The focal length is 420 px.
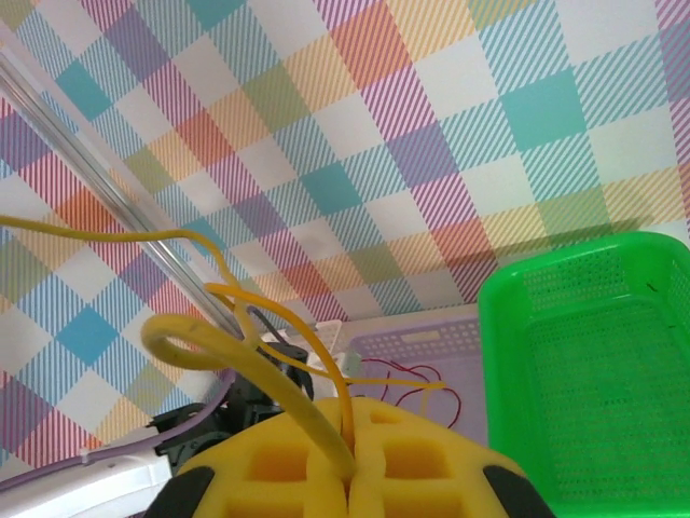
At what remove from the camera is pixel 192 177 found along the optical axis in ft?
2.724

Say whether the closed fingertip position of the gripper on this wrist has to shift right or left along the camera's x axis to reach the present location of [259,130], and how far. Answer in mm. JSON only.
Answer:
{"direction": "left", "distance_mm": 137}

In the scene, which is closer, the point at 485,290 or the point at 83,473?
the point at 83,473

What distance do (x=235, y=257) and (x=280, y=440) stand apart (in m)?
0.898

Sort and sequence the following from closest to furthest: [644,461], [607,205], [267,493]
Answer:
1. [267,493]
2. [644,461]
3. [607,205]

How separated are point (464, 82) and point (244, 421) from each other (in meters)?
0.498

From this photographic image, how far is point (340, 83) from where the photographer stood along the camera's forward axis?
2.030 feet

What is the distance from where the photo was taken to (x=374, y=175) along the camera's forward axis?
0.699 meters

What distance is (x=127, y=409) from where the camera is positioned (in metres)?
0.857

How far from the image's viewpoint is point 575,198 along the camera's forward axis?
24.35 inches

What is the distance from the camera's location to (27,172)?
2.597ft

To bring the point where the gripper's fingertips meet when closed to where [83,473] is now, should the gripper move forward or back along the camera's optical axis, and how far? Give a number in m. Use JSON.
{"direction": "forward", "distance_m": 0.253}

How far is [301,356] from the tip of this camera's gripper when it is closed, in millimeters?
375

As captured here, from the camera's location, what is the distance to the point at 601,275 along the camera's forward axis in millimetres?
624

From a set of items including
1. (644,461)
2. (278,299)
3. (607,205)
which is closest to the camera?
(644,461)

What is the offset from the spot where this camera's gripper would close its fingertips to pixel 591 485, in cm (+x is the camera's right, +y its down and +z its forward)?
(27.6, 21.3, 37.1)

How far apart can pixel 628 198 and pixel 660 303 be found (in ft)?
0.503

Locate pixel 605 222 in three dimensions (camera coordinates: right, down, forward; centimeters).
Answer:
(39.6, -5.6, 62.6)

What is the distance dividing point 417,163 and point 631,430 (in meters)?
0.446

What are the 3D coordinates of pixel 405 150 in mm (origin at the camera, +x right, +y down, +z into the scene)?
(102, -170, 654)

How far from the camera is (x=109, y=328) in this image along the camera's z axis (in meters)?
0.858

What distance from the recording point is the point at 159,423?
16.21 inches

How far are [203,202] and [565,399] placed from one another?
72.0 cm

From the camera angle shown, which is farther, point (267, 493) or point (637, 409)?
point (637, 409)

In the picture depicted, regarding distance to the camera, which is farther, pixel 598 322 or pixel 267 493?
pixel 598 322

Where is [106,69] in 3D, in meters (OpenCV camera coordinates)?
(-0.406, -0.332, 0.729)

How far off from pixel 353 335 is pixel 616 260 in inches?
17.19
